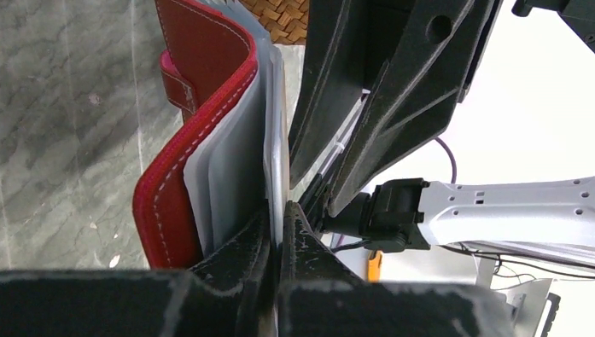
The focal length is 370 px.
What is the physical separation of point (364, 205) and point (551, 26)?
381mm

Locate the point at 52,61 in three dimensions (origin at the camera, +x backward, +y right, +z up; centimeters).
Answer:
(-17.0, -11.4, 5.0)

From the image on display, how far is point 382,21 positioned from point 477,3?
0.141 feet

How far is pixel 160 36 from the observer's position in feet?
0.740

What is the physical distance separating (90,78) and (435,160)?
664 millimetres

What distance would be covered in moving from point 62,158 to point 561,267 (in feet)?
2.837

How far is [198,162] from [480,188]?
1.270 feet

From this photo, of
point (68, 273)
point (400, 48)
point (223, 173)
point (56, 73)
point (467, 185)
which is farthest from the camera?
point (467, 185)

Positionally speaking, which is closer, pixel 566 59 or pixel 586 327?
pixel 566 59

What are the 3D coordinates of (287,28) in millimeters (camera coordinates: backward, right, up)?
(-283, -8, 108)

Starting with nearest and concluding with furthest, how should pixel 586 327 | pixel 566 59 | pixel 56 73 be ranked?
pixel 56 73 → pixel 566 59 → pixel 586 327

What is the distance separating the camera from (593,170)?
2.015 feet

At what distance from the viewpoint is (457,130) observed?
675 mm

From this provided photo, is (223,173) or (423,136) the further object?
(423,136)

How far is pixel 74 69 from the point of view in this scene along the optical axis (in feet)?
0.590

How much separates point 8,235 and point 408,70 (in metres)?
0.184

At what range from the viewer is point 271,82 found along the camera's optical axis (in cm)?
11.0

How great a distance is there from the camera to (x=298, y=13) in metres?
0.268

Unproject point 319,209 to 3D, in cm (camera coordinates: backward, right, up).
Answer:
(-50.0, 3.0, -5.5)

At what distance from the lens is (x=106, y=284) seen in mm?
34

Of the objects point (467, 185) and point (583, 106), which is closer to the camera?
point (467, 185)

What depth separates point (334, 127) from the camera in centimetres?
17.8

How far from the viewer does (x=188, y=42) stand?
15.2 centimetres
